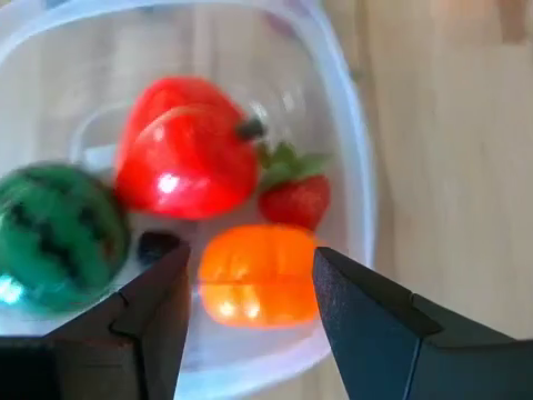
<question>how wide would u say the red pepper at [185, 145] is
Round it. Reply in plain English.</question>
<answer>The red pepper at [185, 145] is roughly 6 centimetres across.</answer>
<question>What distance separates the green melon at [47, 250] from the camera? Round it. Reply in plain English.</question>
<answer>The green melon at [47, 250] lies at roughly 12 centimetres from the camera.</answer>
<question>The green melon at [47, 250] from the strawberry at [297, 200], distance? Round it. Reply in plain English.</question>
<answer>Taking depth into account, the green melon at [47, 250] and the strawberry at [297, 200] are 10 centimetres apart.</answer>
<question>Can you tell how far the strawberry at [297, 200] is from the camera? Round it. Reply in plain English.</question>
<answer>By my estimate, the strawberry at [297, 200] is 16 centimetres from the camera.</answer>
